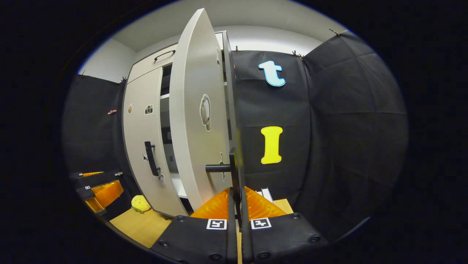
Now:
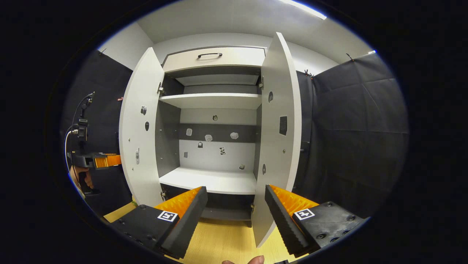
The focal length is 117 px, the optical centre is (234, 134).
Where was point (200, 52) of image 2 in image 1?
[157, 54]
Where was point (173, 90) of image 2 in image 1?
hidden
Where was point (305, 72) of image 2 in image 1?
[293, 53]
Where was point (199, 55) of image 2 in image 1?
[155, 58]
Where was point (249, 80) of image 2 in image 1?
hidden
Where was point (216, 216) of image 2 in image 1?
hidden
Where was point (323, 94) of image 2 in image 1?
[316, 73]
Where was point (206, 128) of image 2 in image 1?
hidden
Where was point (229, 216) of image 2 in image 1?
hidden
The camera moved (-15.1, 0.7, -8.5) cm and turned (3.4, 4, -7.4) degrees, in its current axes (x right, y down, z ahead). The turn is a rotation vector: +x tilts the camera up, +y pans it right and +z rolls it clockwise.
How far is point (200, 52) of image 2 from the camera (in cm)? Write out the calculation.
Match in image 1: (157, 54)
Lens distortion: too large to triangulate
Estimated depth ≈ 39.3 cm
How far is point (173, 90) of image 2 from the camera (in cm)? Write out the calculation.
Match in image 1: hidden, so can't triangulate
Estimated depth ≈ 53.6 cm
